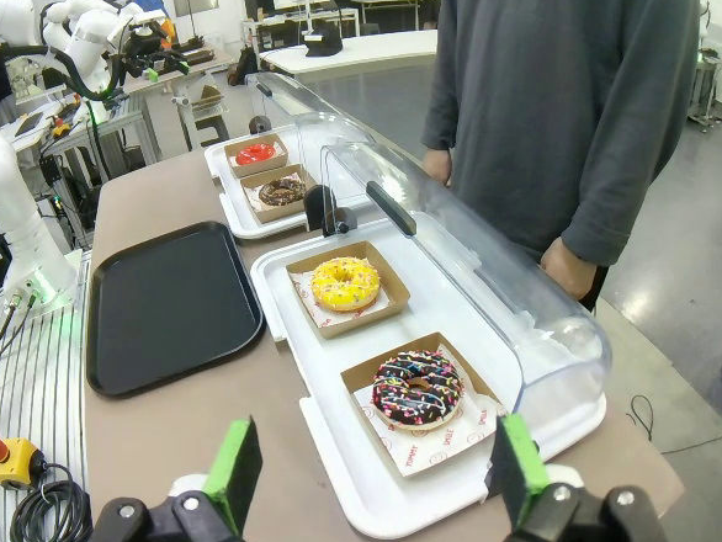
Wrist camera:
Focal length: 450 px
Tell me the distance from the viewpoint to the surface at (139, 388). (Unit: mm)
506 mm.
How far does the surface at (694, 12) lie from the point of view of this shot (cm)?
34.4 cm.
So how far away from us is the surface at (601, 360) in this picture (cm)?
33.0 cm.
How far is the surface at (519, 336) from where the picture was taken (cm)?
31.7 cm.
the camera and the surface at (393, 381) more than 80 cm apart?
No.
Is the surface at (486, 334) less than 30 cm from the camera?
No.
